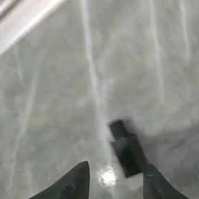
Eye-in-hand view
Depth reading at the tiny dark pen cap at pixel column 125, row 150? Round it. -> 7 inches.
